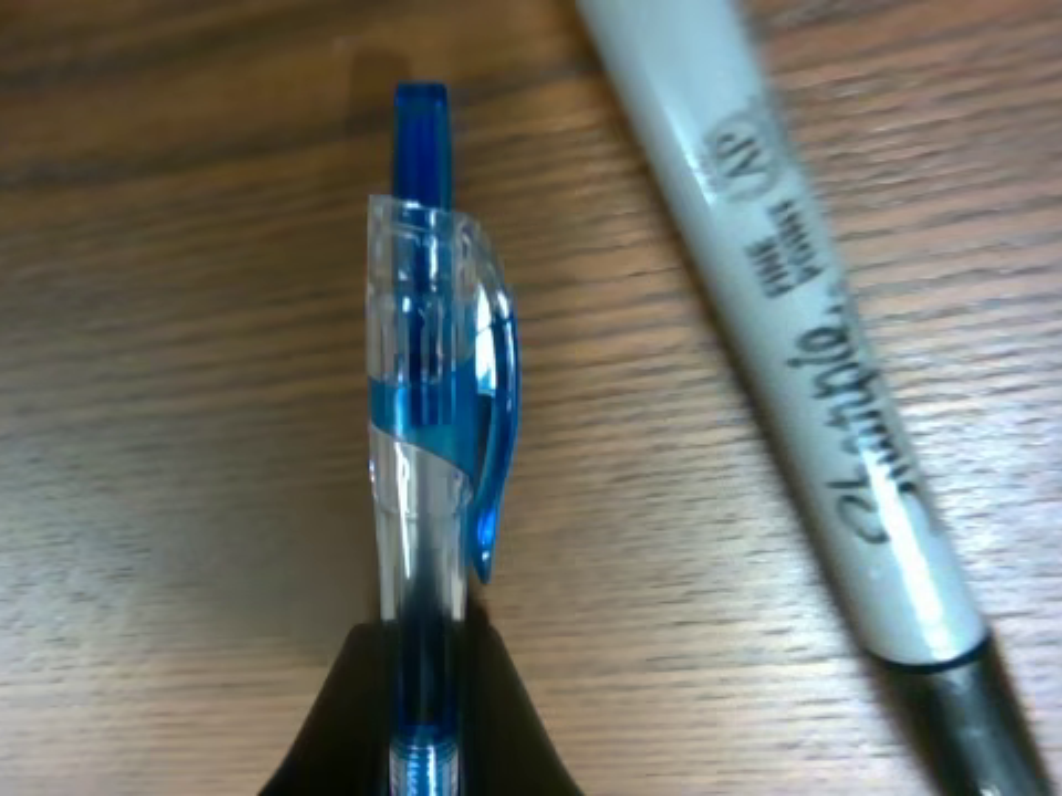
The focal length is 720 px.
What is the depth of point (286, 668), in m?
0.101
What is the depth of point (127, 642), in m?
0.103
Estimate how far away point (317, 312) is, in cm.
8.2
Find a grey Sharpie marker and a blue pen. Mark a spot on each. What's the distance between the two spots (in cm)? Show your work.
Grey Sharpie marker: at (671, 43), depth ≈ 6.1 cm
Blue pen: at (441, 323), depth ≈ 7.5 cm
Offset across the image ≈ 3.0 cm
Depth offset = 7.5 - 6.1 = 1.4 cm
Total distance = sqrt(offset across the image^2 + depth offset^2) = sqrt(3.0^2 + 1.4^2) = 3.3 cm
